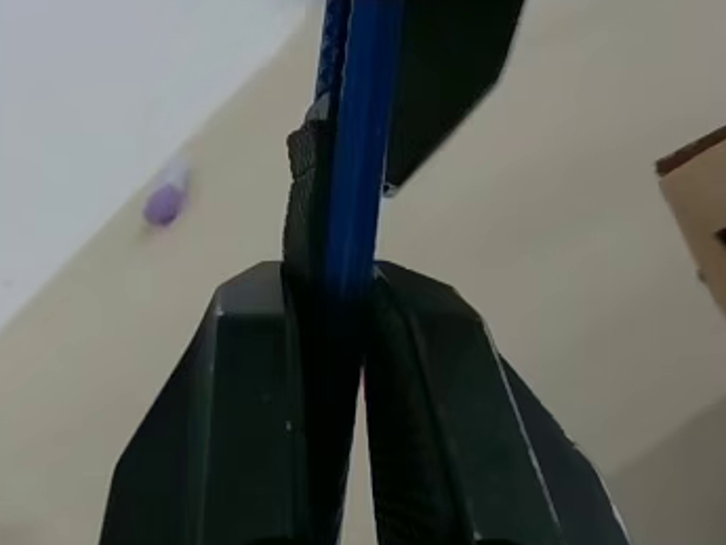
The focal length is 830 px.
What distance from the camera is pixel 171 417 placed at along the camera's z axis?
0.069 metres

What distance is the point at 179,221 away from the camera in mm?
630

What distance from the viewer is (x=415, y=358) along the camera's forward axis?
2.88 inches

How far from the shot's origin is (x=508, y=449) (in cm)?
6.7

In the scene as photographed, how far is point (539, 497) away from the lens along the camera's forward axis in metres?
0.065

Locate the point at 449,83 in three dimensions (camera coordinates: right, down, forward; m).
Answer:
(0.012, -0.026, 0.115)

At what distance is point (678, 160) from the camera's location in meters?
0.174

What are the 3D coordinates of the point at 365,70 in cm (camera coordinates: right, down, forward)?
(0.0, -1.9, 7.8)

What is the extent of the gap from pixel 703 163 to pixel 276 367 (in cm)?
12.6

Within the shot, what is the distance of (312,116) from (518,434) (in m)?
0.039

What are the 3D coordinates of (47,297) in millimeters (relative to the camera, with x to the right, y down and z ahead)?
(-255, 21, 650)

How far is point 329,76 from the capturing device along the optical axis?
83mm

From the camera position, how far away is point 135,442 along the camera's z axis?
6.7 cm

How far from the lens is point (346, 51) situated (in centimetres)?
8.0
